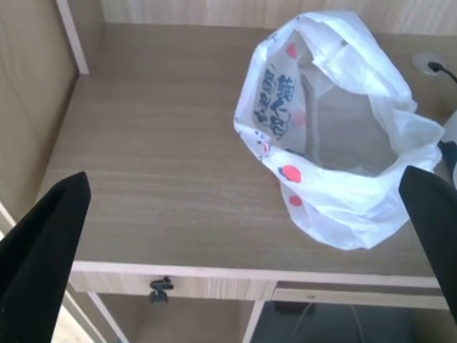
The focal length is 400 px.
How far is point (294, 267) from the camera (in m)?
0.473
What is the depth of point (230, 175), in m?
0.547
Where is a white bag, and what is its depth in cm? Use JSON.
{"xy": [332, 129], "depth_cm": 59.2}
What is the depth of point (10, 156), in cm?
49.5
